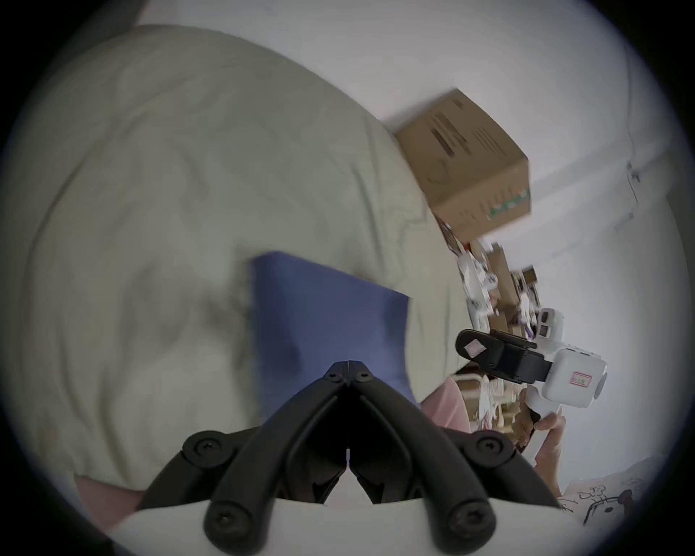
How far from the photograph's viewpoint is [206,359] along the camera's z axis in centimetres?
12.2

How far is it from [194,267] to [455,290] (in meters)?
0.68

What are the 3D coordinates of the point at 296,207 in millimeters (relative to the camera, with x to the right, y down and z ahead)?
(-65, -90, 245)

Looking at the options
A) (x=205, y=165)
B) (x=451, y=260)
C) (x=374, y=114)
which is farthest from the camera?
(x=374, y=114)

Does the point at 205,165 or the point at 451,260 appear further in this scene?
the point at 451,260

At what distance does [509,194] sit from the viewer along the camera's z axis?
0.69m

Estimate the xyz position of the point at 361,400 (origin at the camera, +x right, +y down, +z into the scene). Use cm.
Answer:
(0.6, 5.1, 7.7)

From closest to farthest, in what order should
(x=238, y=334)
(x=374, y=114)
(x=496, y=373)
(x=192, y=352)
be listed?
(x=192, y=352), (x=238, y=334), (x=496, y=373), (x=374, y=114)

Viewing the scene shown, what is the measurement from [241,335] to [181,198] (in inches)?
5.52

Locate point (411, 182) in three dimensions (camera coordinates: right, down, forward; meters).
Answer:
(0.253, -0.385, 0.740)

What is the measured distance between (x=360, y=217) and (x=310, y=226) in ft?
0.40

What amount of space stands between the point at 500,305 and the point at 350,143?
1623mm

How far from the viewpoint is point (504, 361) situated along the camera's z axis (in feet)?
0.60

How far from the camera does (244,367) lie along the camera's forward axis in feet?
0.46

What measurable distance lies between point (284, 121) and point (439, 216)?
0.76m

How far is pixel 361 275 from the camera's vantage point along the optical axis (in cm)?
28.9

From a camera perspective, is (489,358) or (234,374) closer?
(234,374)

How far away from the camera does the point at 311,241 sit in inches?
9.61

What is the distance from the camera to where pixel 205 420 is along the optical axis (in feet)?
0.33

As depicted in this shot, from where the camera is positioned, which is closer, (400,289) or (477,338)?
(477,338)

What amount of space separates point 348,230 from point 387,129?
1035 millimetres

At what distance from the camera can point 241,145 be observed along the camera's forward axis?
21.2 cm

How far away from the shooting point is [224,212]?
17.3cm
